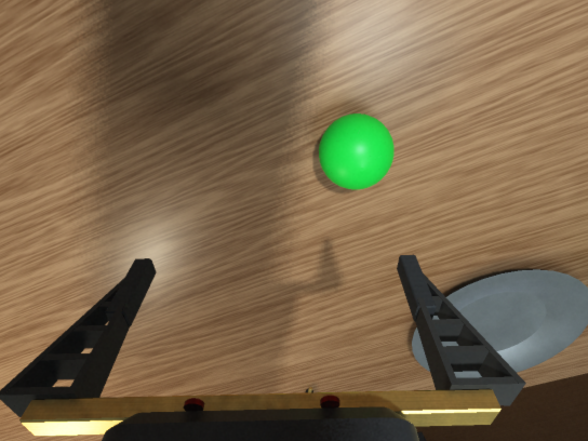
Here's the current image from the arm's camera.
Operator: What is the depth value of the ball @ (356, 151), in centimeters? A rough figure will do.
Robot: Estimated at 23 centimeters.
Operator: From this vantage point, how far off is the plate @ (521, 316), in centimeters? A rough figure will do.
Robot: The plate @ (521, 316) sits about 41 centimeters away.
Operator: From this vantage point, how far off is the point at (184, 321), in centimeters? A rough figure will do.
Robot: Its depth is about 42 centimeters.
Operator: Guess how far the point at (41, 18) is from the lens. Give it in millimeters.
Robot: I'd estimate 232 millimeters.
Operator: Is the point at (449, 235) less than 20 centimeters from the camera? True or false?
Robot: False
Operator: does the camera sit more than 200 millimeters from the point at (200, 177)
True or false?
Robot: True
